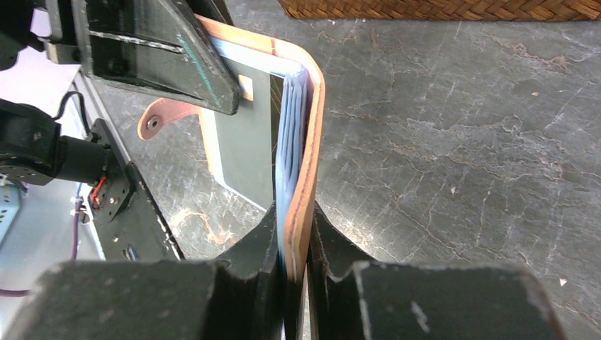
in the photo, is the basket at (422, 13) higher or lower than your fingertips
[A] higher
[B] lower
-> A
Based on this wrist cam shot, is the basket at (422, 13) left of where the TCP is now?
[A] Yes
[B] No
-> B
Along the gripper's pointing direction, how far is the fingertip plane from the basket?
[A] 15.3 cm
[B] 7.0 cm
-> A
